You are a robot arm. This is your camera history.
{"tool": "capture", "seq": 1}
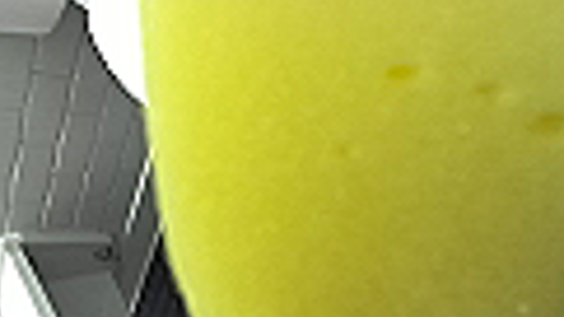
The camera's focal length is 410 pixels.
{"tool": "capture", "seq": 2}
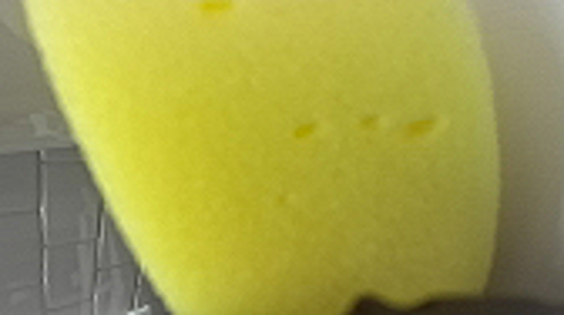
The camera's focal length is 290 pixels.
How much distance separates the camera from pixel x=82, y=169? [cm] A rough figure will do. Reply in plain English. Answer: About 43 centimeters from the camera.
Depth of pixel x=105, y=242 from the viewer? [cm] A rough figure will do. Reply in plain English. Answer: It's about 51 centimeters away.
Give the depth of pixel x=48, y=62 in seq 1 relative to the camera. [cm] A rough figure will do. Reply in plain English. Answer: I'd say 74 centimeters.
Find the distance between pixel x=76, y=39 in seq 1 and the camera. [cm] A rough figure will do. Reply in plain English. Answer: Maybe 76 centimeters.
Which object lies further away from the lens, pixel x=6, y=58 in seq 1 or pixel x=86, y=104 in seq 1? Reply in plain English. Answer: It would be pixel x=86, y=104 in seq 1.
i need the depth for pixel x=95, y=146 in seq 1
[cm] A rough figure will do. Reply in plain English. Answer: Maybe 90 centimeters.
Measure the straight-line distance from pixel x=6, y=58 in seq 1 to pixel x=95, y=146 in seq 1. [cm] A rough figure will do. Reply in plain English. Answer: ~28 centimeters
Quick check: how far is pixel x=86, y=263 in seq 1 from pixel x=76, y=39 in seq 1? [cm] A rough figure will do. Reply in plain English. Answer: I get 56 centimeters.
